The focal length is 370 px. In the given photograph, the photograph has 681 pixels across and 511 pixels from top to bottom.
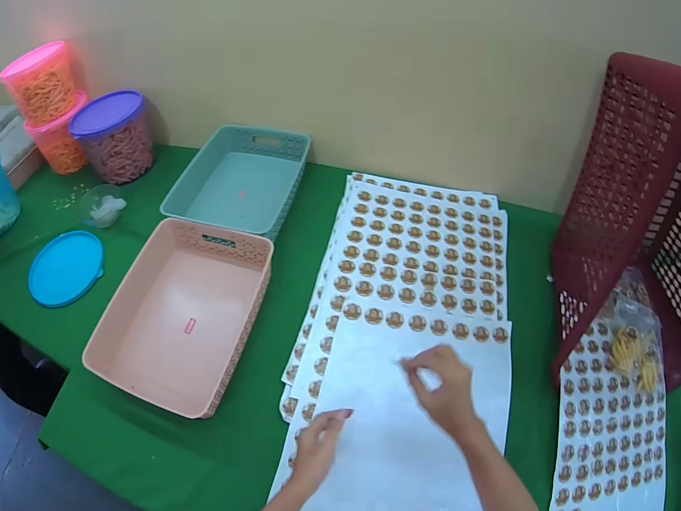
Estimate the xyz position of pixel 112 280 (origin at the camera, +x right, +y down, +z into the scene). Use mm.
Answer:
(-456, 56, 638)

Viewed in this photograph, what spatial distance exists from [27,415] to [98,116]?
125.1cm

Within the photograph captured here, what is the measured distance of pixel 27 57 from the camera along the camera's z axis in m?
0.57

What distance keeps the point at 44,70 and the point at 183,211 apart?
56.2 centimetres

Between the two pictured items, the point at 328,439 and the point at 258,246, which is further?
the point at 258,246

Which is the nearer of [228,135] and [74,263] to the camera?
[74,263]

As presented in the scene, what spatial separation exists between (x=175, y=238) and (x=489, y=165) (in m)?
1.66

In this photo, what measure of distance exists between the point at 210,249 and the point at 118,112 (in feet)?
1.38

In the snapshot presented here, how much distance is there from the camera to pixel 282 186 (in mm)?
779

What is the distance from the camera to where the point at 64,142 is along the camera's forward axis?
0.77 meters

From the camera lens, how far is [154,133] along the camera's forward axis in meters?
0.82

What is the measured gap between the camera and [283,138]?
81.1 centimetres

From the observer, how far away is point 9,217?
669 mm

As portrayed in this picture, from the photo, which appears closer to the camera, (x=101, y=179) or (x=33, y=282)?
(x=33, y=282)

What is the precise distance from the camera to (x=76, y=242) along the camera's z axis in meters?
0.66

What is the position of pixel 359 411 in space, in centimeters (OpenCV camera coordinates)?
(3.6, 23.2, 51.5)

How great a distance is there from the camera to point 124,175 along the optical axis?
78.0cm

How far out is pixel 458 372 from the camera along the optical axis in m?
0.37

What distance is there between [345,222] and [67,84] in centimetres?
81.6

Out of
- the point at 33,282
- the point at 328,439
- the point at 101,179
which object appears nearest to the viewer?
the point at 328,439

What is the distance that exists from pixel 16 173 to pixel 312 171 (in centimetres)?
93.6

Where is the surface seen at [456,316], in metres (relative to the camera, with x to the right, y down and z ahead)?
(0.207, 0.107, 0.621)

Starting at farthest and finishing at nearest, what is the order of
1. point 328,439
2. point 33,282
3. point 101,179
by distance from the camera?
1. point 101,179
2. point 33,282
3. point 328,439
